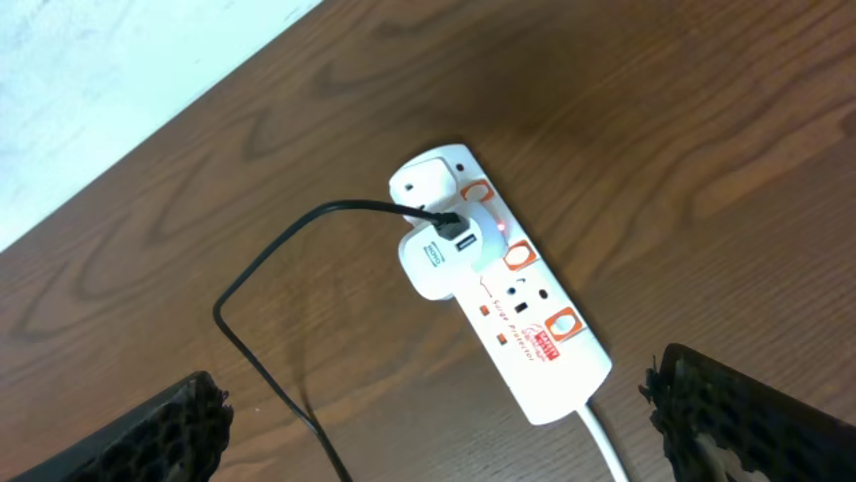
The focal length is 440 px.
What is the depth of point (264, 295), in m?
0.383
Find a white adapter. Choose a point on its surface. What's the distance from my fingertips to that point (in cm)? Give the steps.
Where the fingertips would meet: pixel (423, 398), depth ≈ 9.5 cm
White adapter: pixel (486, 268), depth ≈ 28.3 cm
Forward = object depth - fingertip depth = 28.3 - 9.5 = 18.8 cm
Right of the fingertips ≈ 4.1 cm
Down from the fingertips ≈ -1.6 cm
Straight-line distance = √(forward² + right² + down²) = √(18.8² + 4.1² + (-1.6)²) = 19.3 cm
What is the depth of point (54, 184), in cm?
44.9
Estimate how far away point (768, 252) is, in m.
0.283
